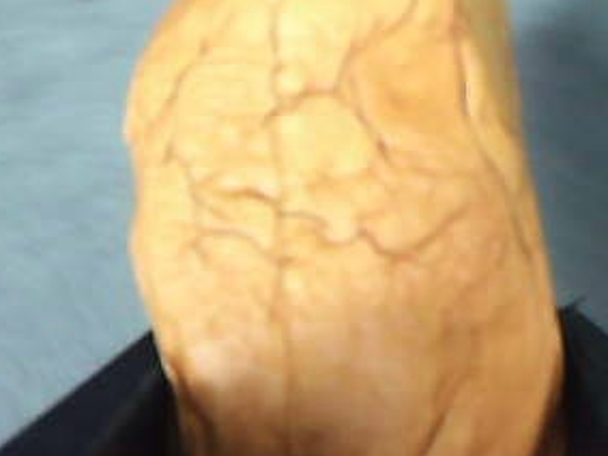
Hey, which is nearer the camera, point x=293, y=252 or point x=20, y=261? point x=293, y=252
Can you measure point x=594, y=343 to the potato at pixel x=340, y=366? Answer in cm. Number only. 3.2
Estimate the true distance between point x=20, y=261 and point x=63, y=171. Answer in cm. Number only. 2.3
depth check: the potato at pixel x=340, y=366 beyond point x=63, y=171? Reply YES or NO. NO
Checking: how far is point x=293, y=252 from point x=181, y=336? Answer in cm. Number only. 1.5
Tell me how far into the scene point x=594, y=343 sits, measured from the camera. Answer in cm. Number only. 11.0
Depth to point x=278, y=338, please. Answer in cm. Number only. 9.9
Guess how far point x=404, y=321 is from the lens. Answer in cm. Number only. 9.9
